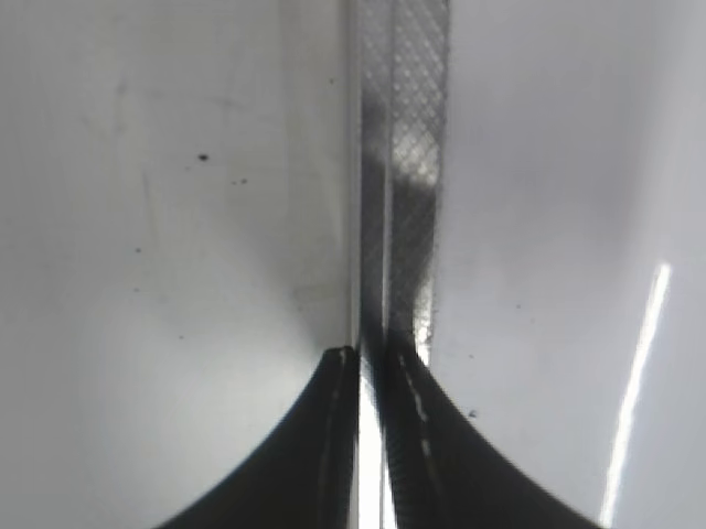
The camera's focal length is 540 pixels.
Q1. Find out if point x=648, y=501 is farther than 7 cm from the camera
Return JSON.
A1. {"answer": true}

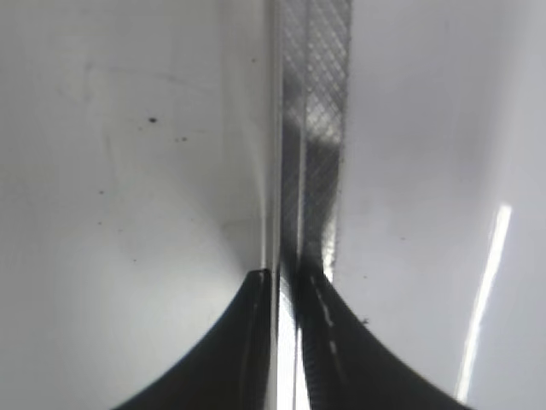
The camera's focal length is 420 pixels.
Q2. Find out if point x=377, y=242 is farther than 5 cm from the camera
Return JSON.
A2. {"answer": true}

